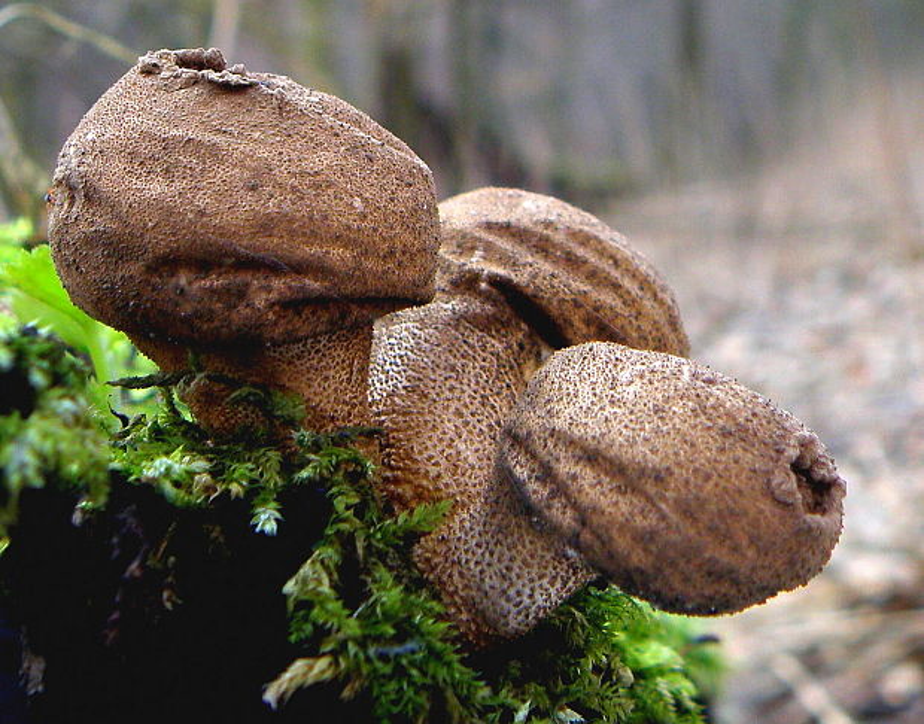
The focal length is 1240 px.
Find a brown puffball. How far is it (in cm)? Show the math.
Pixel: (237, 207)
Endpoints: (52, 186), (437, 234)
Span in pixels = √((437 - 52)² + (234 - 186)²) = 388 px
Actual span ≈ 2.8 cm
Distance from the camera = focal length · actual span / span in pixels = 1240 · 2.8 / 388 = 8.9 cm
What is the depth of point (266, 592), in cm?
9.0
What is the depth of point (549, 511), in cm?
8.8
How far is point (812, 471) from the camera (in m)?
0.09
